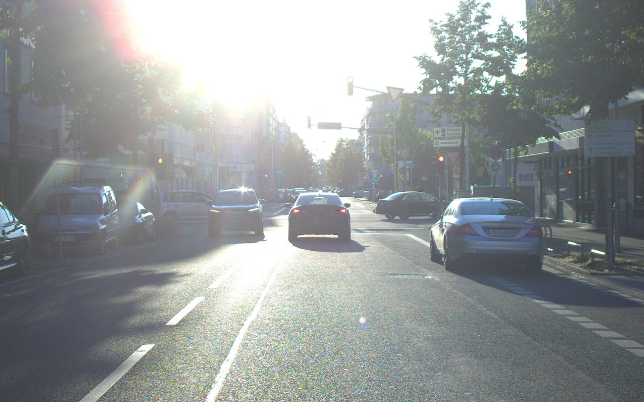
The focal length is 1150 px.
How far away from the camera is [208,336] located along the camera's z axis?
37.0ft

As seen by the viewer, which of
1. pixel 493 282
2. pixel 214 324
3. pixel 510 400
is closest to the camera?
pixel 510 400

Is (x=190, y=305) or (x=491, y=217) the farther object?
(x=491, y=217)

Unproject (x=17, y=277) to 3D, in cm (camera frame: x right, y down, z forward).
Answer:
(-531, 140, 2018)

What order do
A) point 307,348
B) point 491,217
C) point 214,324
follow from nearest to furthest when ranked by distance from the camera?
point 307,348
point 214,324
point 491,217

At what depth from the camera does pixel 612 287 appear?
60.7ft

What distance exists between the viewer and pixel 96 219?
27.6 m

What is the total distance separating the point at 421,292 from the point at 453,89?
28349 mm

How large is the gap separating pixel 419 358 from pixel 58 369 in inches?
122

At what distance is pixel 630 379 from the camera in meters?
9.23

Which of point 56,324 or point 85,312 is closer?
point 56,324

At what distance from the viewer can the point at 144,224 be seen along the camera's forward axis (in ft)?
110

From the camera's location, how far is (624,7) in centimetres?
2291

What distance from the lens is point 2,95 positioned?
35.0m

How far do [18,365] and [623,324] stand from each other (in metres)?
6.93

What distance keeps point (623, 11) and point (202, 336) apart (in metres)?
13.8

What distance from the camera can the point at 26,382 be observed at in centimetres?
906

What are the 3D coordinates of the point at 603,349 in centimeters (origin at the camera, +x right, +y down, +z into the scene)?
(271, 145, 1096)

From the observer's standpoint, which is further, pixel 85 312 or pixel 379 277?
pixel 379 277

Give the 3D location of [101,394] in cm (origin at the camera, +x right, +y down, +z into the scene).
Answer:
(-158, 142, 832)

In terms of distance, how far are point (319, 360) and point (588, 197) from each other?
1417 inches

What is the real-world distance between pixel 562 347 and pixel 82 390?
4.90m

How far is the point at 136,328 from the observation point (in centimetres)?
1212
